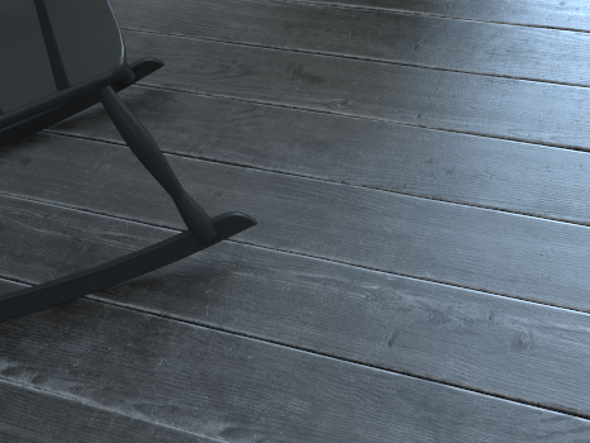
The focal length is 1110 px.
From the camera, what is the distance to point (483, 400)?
1.52 m

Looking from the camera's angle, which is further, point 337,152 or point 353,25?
point 353,25

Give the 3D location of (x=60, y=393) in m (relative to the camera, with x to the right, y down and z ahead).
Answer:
(-0.33, 0.24, 1.63)

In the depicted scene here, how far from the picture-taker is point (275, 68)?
2146mm

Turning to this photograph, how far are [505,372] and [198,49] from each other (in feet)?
3.26

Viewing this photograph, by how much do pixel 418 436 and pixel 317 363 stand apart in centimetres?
18

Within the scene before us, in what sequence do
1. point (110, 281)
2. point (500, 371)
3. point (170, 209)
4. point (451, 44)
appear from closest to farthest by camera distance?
point (500, 371), point (110, 281), point (170, 209), point (451, 44)

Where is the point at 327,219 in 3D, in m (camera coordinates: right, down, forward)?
(0.05, 0.00, 1.81)

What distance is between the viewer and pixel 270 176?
6.27 feet

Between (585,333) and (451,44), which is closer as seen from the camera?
(585,333)

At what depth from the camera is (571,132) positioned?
1891 millimetres

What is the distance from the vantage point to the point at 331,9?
2279mm

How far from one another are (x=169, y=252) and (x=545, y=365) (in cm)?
59

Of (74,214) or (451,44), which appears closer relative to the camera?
(74,214)

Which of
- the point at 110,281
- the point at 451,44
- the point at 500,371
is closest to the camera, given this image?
the point at 500,371

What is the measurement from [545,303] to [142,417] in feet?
1.92

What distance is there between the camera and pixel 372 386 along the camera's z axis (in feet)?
5.13

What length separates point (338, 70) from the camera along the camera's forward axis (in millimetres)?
2116

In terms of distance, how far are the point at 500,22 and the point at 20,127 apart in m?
0.94

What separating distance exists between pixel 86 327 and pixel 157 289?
0.39ft

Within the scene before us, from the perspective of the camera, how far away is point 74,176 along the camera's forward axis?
198 centimetres

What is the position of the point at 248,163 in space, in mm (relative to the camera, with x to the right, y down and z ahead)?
(-80, -100, 1944)

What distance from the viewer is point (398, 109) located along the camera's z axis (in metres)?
2.00
